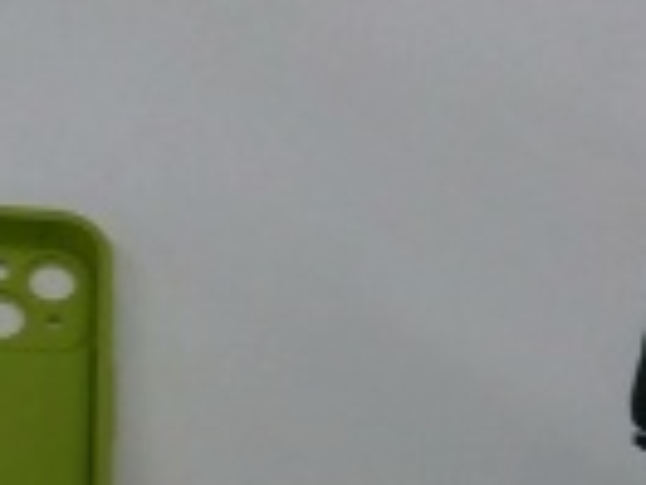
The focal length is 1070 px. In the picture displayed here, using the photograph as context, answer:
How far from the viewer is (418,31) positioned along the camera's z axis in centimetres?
38.9

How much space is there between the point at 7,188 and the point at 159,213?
0.044 meters

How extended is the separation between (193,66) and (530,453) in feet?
0.506

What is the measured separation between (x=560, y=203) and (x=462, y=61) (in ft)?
0.215

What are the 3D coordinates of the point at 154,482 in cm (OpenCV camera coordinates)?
(-3.9, 5.5, 24.8)

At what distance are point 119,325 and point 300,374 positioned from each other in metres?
0.047

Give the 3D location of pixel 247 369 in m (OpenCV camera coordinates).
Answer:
(-0.020, 0.032, 0.275)

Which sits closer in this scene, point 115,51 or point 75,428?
point 75,428

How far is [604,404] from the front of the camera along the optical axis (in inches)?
11.77

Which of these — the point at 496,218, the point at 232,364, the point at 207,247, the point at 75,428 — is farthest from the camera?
the point at 496,218

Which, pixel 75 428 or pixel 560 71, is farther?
pixel 560 71

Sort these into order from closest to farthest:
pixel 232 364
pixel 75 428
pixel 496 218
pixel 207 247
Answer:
pixel 75 428 < pixel 232 364 < pixel 207 247 < pixel 496 218

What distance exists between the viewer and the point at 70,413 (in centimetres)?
25.1

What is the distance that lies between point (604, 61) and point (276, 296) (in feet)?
0.562

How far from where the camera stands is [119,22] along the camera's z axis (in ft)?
1.158

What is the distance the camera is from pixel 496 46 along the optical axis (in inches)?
15.49

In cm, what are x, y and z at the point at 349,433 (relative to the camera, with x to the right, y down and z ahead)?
(0.5, 4.6, 27.2)

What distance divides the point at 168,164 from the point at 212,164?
0.044 feet

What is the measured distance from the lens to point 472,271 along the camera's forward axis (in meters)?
0.318

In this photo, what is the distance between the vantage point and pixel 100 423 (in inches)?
9.68

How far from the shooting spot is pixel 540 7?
1.361 feet

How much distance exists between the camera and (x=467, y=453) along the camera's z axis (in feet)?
0.910
